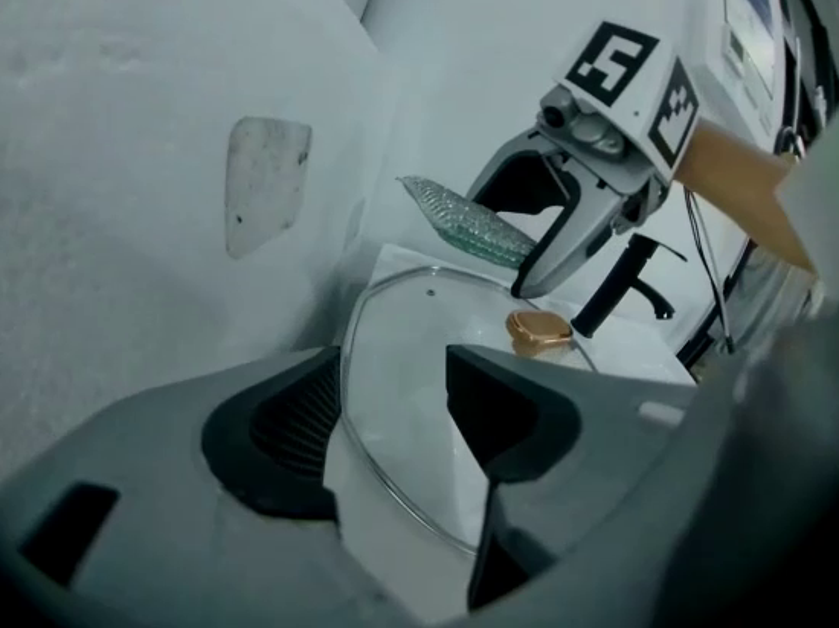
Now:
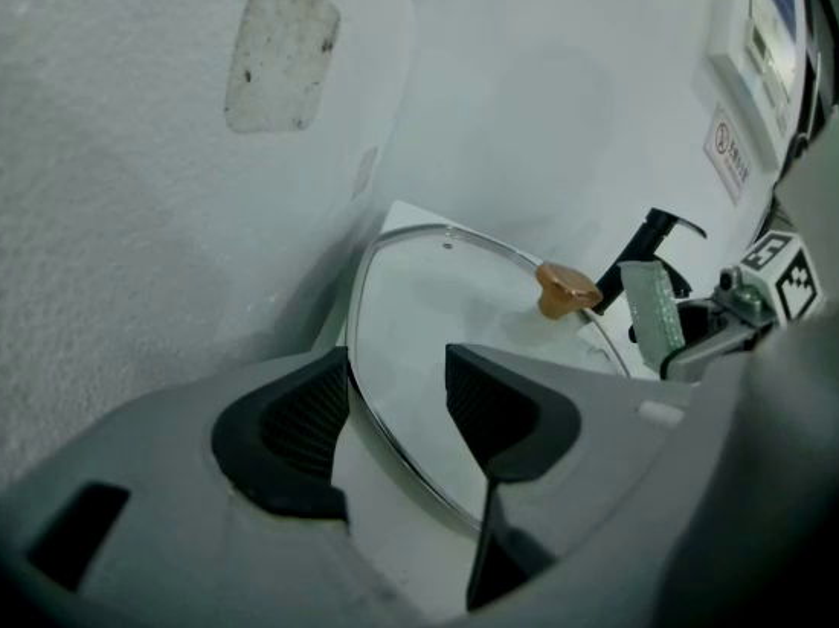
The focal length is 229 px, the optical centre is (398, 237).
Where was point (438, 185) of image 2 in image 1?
[425, 226]
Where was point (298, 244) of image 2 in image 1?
[295, 308]
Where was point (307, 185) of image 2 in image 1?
[299, 262]
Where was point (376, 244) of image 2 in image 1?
[366, 292]
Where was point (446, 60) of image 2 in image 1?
[425, 109]
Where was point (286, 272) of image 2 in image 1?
[286, 332]
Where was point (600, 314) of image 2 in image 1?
[588, 337]
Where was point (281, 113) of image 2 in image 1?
[270, 227]
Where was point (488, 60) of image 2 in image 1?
[465, 106]
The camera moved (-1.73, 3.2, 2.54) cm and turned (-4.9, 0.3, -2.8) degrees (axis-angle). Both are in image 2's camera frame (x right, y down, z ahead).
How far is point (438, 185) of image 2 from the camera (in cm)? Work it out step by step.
Match in image 1: (425, 226)
Lens distortion: small
With the camera's turn undone = (425, 226) rotated by (4.9, -0.3, 2.8) degrees = (425, 208)
Shift in y = 208 - 185 = 23 px
Pixels from centre = 208 - 237 = -29 px
Depth = (focal length * move down - pixels from centre * move ahead) / shift = (229 * 3.2 - (-29) * 2.54) / 23 = (732.8 - (-73.66)) / 23 = 806.46 / 23 = 35.1 cm
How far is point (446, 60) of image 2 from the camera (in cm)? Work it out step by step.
Match in image 1: (425, 109)
Lens distortion: too large to triangulate
Estimated depth ~ 26.0 cm
